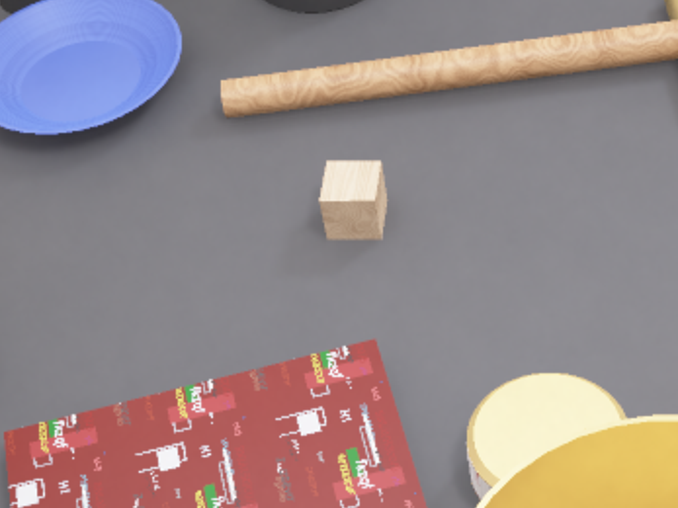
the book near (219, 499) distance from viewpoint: 34in
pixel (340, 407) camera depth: 35in
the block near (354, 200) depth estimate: 39in
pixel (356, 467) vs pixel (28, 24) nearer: pixel (356, 467)
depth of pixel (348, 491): 34in
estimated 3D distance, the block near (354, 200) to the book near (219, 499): 8in
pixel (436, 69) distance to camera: 42in
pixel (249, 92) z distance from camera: 42in
